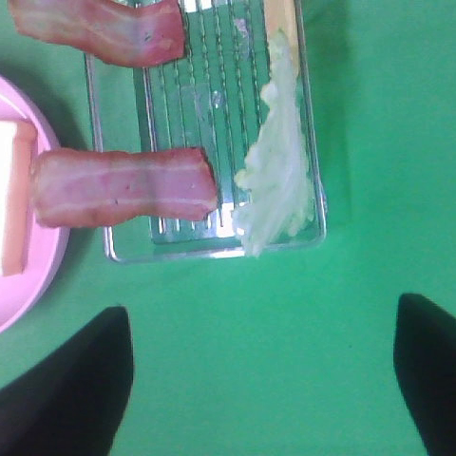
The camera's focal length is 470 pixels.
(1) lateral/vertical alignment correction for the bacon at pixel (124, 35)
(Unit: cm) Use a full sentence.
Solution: Getting the TCP in line with the bacon at pixel (124, 35) takes 8.1cm left and 6.7cm up.
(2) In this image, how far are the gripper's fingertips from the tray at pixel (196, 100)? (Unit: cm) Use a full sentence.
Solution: The distance from the fingertips to the tray at pixel (196, 100) is 23.7cm.
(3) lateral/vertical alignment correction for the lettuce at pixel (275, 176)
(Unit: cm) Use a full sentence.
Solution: To point right at the lettuce at pixel (275, 176), I need to shift 1.2cm right and 0.7cm up.
